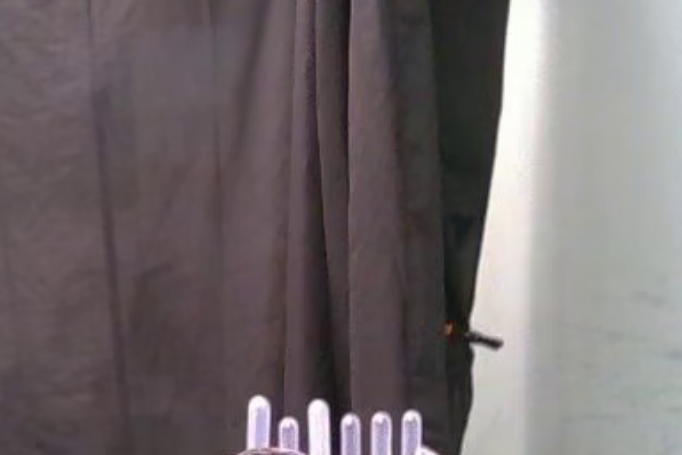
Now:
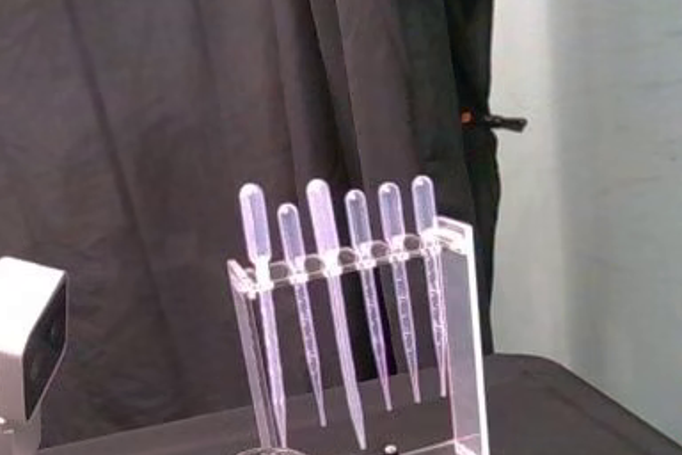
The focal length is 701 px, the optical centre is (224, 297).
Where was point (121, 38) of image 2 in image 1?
[144, 203]
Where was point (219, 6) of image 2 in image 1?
[239, 192]
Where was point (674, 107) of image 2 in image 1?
[635, 359]
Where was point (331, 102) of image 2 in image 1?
[329, 299]
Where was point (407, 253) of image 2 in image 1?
out of view
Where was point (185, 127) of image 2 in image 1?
[188, 292]
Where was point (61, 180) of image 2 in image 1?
[61, 319]
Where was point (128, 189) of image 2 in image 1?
[123, 339]
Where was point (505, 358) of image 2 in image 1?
out of view
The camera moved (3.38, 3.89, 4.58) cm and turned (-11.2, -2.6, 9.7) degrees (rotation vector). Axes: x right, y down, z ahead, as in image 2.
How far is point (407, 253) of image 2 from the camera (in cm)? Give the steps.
Same point in image 1: out of view, so can't triangulate
Estimated depth ≈ 46.9 cm
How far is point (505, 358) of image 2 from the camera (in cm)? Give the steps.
Same point in image 1: out of view, so can't triangulate
Estimated depth ≈ 70.5 cm
